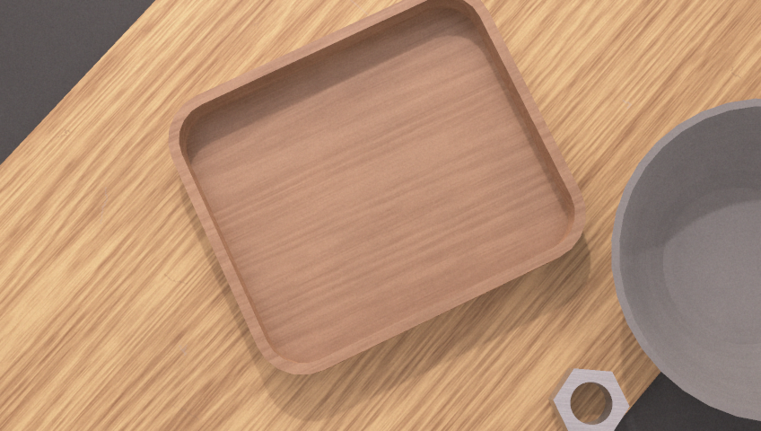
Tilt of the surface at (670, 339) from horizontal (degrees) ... 50
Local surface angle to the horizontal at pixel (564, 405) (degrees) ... 0
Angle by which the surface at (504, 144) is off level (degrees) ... 0
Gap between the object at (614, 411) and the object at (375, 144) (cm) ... 4.1
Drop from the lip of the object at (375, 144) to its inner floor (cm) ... 1.5
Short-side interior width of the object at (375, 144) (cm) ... 11.2
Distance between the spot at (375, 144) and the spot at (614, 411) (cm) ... 14.3
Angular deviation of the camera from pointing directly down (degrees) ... 8
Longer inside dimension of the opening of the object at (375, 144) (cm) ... 13.2
